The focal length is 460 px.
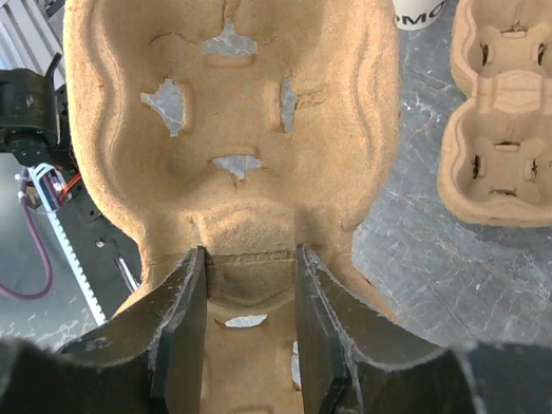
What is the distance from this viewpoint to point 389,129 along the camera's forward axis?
153 mm

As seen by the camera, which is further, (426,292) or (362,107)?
(426,292)

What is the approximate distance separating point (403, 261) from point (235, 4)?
0.343m

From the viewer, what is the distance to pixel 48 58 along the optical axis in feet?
2.094

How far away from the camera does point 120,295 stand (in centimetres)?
52.2

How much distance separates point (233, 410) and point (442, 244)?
321 mm

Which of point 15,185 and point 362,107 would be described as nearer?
point 362,107

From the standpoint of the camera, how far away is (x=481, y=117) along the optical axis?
0.389 meters

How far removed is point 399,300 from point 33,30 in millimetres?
633

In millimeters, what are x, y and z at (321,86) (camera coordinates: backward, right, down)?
(-166, 16, -44)

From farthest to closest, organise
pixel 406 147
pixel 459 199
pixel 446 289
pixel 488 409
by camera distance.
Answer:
pixel 406 147 → pixel 446 289 → pixel 459 199 → pixel 488 409

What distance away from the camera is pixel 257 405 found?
17.0 centimetres

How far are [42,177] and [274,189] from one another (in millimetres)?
532

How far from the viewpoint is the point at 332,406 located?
6.9 centimetres

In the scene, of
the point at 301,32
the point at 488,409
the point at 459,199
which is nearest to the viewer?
the point at 488,409

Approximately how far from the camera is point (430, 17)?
46.8cm

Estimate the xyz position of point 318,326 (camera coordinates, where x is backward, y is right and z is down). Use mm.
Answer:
(-89, 8, 23)

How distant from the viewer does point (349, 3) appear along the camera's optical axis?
0.492 ft

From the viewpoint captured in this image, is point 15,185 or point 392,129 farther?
point 15,185

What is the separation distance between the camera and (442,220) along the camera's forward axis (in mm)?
441

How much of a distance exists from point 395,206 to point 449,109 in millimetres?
111

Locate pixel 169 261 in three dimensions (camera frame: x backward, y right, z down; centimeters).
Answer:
(-14.7, -3.5, 1.8)

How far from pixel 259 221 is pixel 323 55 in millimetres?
65
